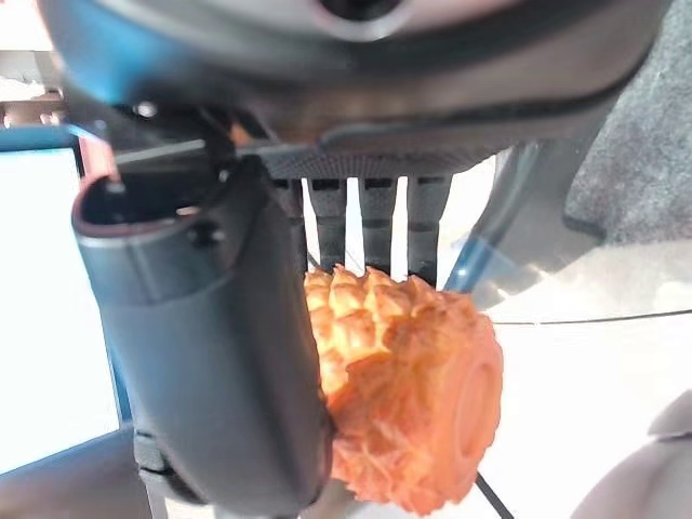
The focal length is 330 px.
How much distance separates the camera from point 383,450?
9.4cm

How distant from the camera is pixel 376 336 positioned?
0.11 meters

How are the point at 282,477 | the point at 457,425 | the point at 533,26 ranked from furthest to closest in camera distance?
1. the point at 457,425
2. the point at 282,477
3. the point at 533,26

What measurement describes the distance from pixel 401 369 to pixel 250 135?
0.08m

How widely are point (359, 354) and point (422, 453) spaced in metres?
0.03

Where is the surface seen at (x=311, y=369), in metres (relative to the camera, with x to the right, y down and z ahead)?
(-0.007, 0.022, 0.072)

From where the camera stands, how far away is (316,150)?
0.07m

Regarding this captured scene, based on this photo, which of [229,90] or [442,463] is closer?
[229,90]

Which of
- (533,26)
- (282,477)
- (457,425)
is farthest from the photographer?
(457,425)

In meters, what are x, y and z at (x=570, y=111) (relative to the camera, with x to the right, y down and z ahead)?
(0.036, -0.025, 0.052)

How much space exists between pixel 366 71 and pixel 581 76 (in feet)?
0.10

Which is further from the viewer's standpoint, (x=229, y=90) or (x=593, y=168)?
(x=593, y=168)

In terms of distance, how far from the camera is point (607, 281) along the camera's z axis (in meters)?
0.25

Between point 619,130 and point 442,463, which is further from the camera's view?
point 619,130

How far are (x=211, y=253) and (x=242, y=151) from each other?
21 millimetres

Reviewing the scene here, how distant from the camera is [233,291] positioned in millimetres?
51

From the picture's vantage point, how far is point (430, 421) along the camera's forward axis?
9.3 cm

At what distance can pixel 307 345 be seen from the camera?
2.74 inches

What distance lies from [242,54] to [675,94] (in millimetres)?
272

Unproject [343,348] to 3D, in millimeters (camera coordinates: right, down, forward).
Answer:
(0, 28, 113)

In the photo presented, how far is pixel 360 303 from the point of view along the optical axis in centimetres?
12.9

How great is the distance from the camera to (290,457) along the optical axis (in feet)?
0.23

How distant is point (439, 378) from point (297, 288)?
58 mm
